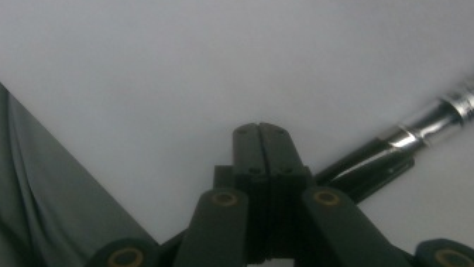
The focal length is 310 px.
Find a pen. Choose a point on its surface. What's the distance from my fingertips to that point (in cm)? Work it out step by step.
Where the fingertips would meet: at (255, 145), depth ≈ 11.2 cm
Pen: at (375, 164), depth ≈ 10.8 cm
Forward = object depth − fingertip depth = 10.8 − 11.2 = -0.4 cm
Right of the fingertips ≈ 4.2 cm
Down from the fingertips ≈ 0.7 cm
Straight-line distance = √(forward² + right² + down²) = √((-0.4)² + 4.2² + 0.7²) = 4.3 cm
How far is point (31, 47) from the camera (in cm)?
12.4
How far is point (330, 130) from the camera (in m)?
0.11
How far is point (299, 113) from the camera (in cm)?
11.3
